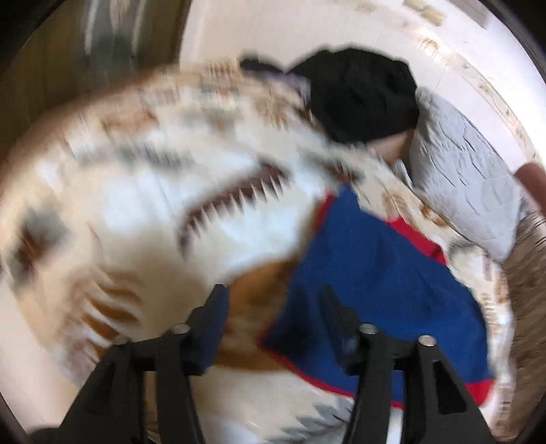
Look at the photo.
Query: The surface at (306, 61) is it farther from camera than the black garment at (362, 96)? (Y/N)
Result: Y
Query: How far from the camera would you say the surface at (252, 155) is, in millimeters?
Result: about 306 mm
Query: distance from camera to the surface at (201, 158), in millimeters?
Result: about 269 mm
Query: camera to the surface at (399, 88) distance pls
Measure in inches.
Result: about 18.9 in
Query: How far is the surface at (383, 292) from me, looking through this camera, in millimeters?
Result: about 195 mm
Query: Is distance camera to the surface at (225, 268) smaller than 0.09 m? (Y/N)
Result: N
